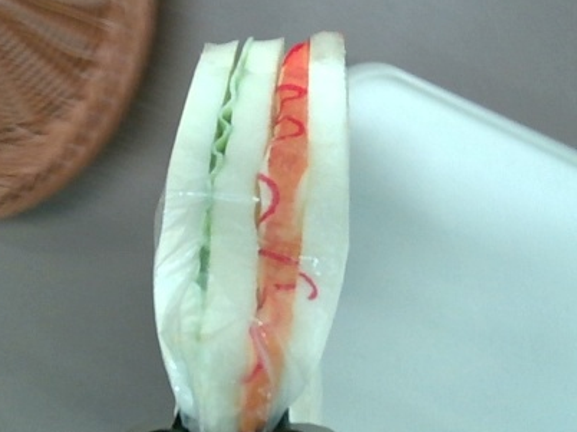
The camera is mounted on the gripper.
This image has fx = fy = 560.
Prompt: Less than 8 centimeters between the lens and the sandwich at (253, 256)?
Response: No.

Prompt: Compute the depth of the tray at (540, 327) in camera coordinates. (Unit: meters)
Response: 0.357 meters.

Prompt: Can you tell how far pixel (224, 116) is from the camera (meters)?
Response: 0.161 meters.

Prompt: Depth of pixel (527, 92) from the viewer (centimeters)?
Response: 32.0 centimeters.

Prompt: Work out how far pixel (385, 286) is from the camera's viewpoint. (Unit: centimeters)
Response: 36.2 centimeters.

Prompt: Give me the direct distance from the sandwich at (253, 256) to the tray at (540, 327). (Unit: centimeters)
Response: 28.4 centimeters.

